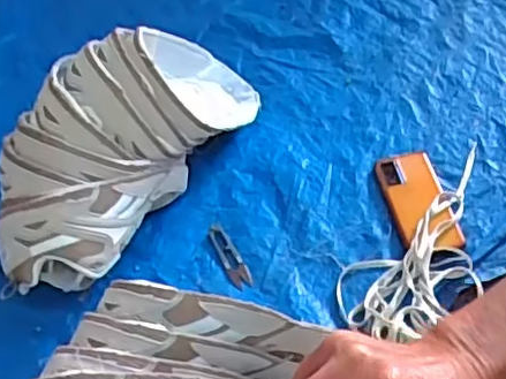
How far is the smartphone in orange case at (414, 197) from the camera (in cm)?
90.2
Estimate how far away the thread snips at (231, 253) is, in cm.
86.8
